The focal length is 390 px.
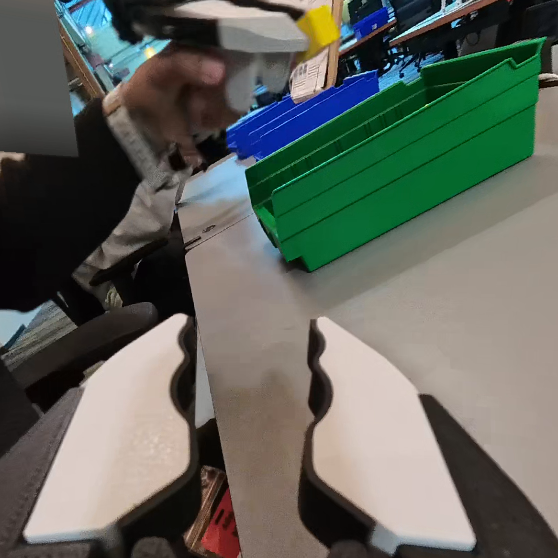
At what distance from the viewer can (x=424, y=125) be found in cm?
40.8

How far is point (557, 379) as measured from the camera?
0.689 ft

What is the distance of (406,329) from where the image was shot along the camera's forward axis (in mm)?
297

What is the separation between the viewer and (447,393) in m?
0.230

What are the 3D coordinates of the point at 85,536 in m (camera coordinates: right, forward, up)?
(-0.031, 0.054, -0.042)

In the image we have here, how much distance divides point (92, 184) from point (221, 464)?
30.0 centimetres

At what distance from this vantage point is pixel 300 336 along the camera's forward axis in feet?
1.143

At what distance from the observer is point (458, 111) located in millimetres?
411

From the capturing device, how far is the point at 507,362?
233mm

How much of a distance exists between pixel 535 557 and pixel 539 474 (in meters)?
0.145

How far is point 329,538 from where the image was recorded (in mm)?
68

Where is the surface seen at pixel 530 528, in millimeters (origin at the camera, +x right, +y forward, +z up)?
(42, 62, -42)

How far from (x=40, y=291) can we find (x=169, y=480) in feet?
1.499

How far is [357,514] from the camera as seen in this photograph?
0.203 feet

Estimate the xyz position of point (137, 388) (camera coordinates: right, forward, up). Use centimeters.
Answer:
(-3.5, 8.8, -2.7)
